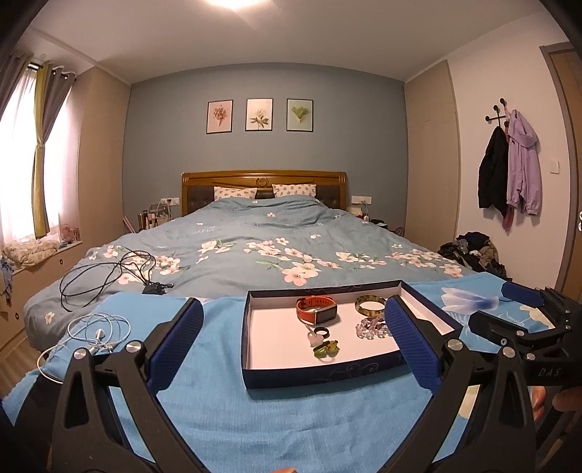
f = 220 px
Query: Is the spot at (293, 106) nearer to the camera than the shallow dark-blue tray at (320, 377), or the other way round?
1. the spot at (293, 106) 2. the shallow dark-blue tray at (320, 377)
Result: 2. the shallow dark-blue tray at (320, 377)
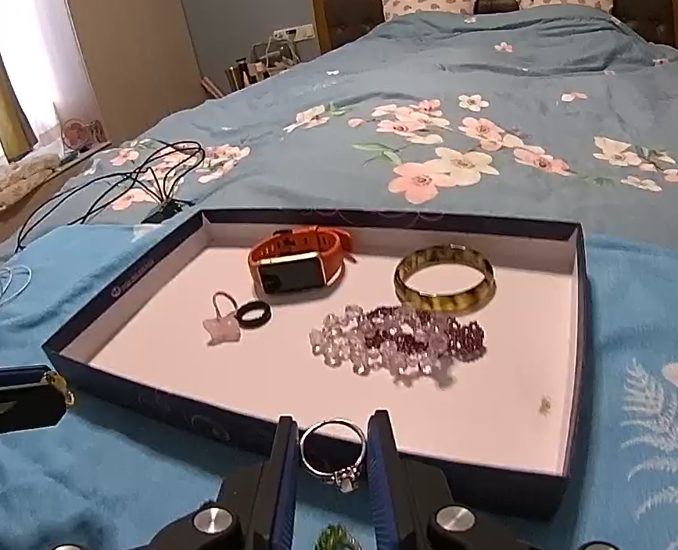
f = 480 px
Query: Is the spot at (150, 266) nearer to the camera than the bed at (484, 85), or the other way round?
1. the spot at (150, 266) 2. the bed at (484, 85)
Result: 1. the spot at (150, 266)
